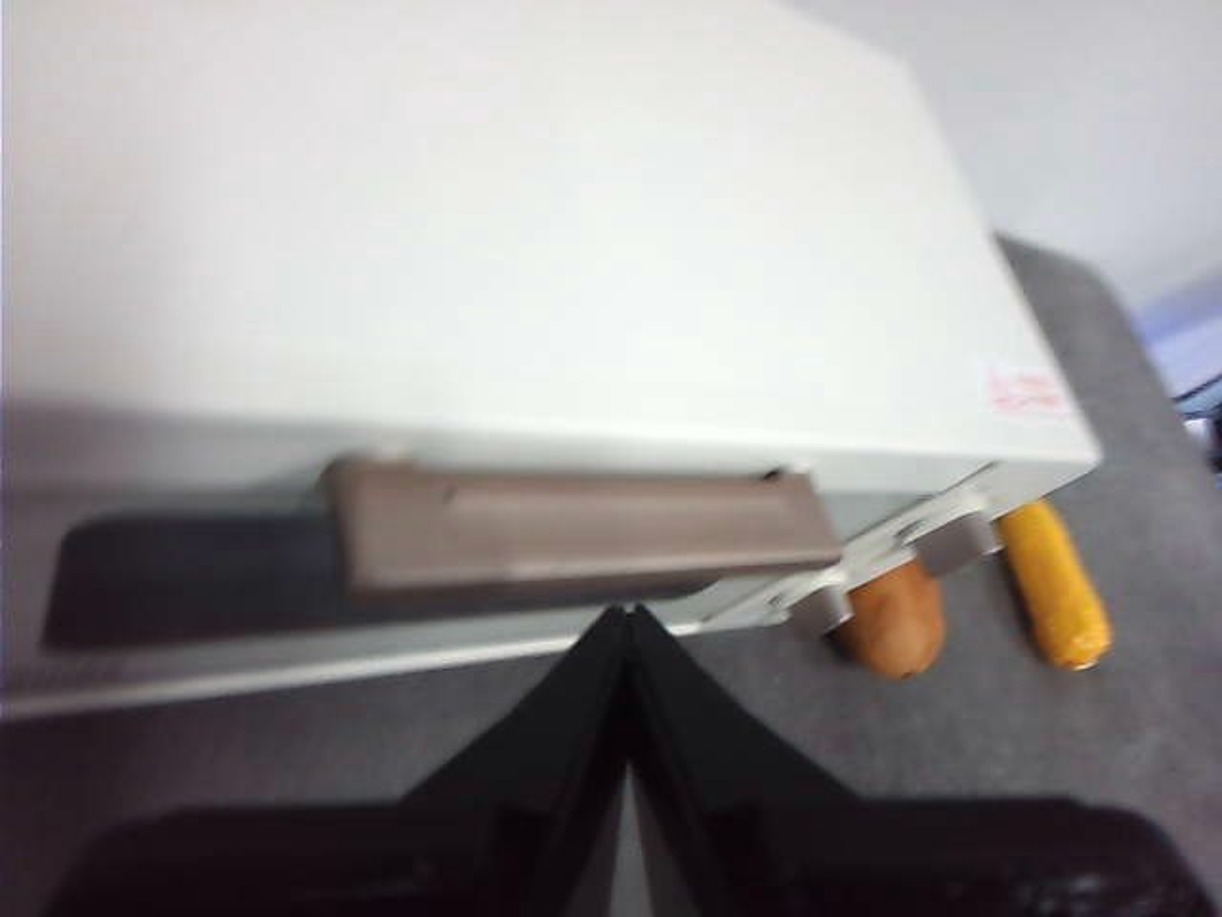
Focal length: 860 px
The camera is 34.2 centimetres above the work surface.
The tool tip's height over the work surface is 24.1 centimetres.
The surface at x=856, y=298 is 20.6 centimetres above the work surface.
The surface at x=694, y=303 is 20.5 centimetres above the work surface.
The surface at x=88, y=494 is 17.3 centimetres above the work surface.
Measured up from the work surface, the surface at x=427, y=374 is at 20.5 centimetres.
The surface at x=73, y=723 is 0.0 centimetres above the work surface.
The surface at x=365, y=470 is 19.3 centimetres above the work surface.
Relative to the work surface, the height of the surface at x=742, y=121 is 20.5 centimetres.
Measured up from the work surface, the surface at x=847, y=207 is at 20.5 centimetres.
